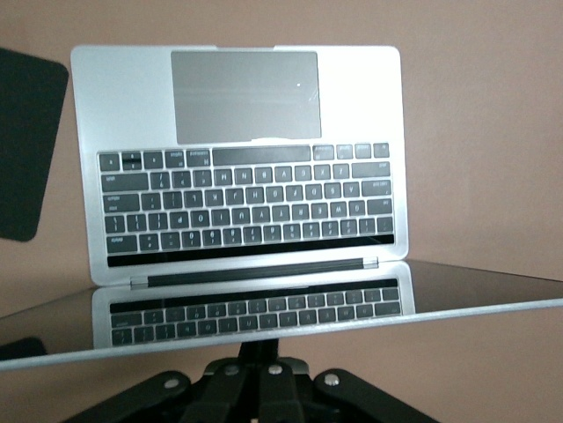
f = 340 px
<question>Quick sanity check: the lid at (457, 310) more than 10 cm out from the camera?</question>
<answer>yep</answer>
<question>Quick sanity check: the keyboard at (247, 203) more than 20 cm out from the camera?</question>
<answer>yep</answer>
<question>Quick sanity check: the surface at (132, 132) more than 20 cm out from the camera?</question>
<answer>yep</answer>
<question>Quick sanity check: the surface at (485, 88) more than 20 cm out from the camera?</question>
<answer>yep</answer>
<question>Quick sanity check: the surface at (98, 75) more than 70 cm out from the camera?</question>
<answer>nope</answer>
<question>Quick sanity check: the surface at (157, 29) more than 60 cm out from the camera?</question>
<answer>nope</answer>
